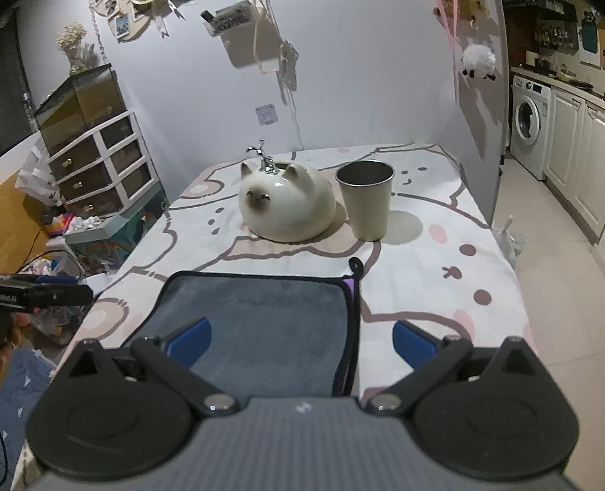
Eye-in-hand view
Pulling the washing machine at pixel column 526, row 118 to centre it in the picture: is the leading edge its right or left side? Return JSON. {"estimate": "left"}
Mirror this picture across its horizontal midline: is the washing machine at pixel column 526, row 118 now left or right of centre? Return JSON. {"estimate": "right"}
